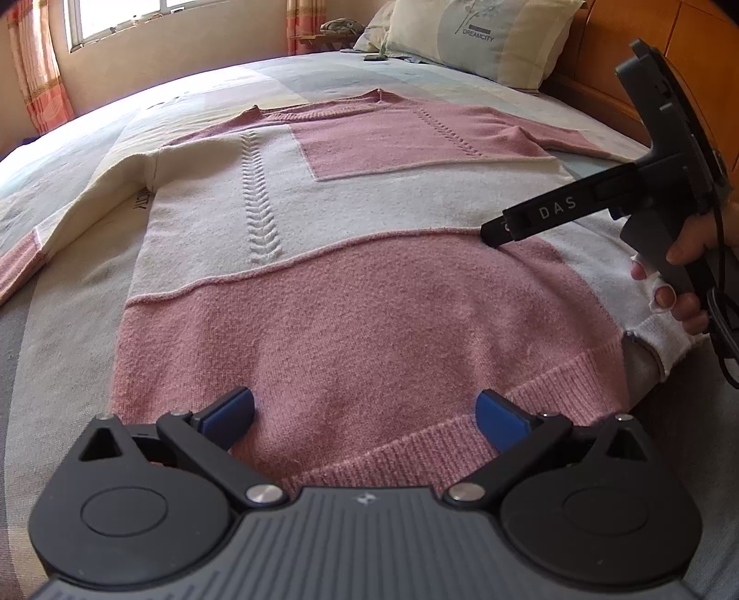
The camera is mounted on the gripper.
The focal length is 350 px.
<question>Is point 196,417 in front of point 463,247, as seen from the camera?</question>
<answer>yep</answer>
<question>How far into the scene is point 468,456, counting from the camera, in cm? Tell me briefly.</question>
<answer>Estimated at 13.4 cm.</answer>
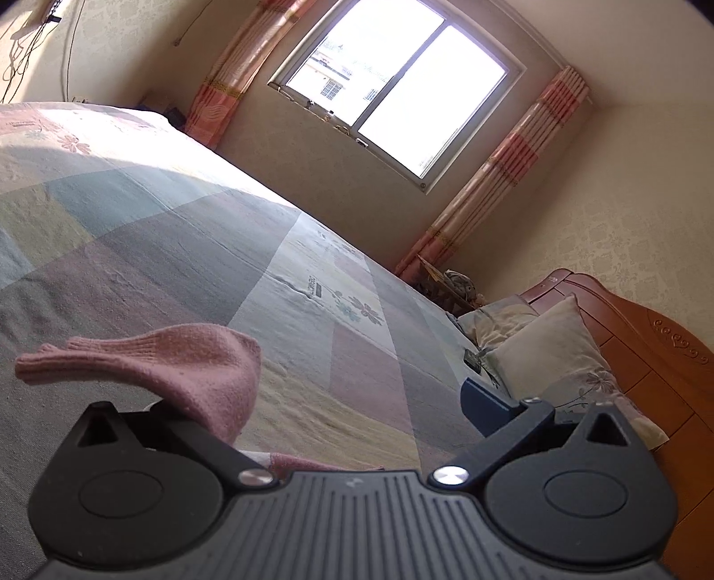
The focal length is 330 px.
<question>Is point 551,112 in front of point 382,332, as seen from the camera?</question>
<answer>nope</answer>
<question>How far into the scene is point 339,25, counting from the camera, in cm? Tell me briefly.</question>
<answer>Estimated at 184.9 cm.</answer>
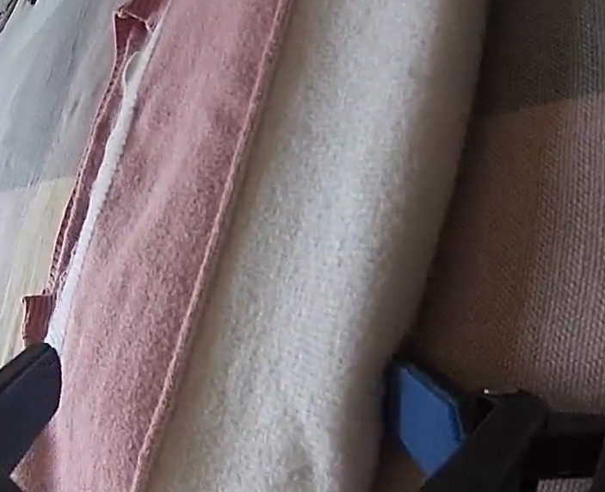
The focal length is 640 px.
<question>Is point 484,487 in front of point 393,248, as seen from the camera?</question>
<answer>yep</answer>
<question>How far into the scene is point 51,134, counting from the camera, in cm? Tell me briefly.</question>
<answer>Estimated at 54.0 cm.</answer>
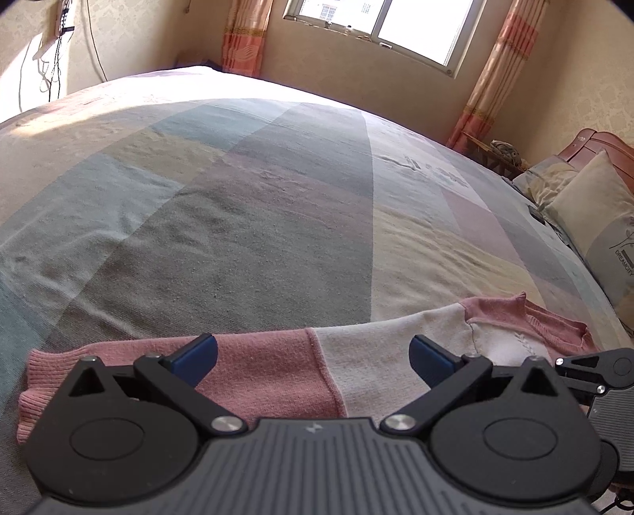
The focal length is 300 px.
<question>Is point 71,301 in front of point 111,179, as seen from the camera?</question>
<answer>yep</answer>
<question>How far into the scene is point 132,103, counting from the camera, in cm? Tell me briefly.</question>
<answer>Estimated at 52.0 cm.</answer>
